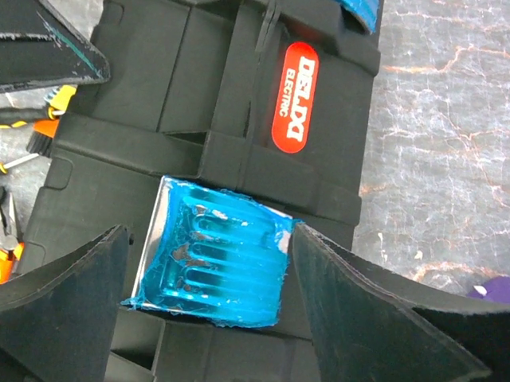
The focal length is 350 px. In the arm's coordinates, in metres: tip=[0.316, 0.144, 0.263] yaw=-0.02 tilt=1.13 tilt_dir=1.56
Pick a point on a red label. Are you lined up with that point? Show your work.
Red label: at (293, 103)
Spot straight below the gripper: (212, 238)
Gap right in the picture ≈ 0.053 m
Gap up in the picture ≈ 0.092 m
Picture right, in the arm's axes = (cos(yaw), sin(yaw)) = (cos(-0.02), sin(-0.02)) = (1.000, -0.020)
Picture up, in the arm's axes = (-sin(yaw), cos(yaw)) = (0.020, 1.000)
Move = gap right × picture right + gap up × picture up = 0.053 × (1.000, -0.020) + 0.092 × (0.020, 1.000) = (0.055, 0.091) m
Target = tip + move = (0.316, 0.144) + (0.055, 0.091) = (0.371, 0.235) m
Length of the move = √(0.055² + 0.091²) = 0.106 m
Lined up (within 0.02 m)? 0.106 ≥ 0.02, so no
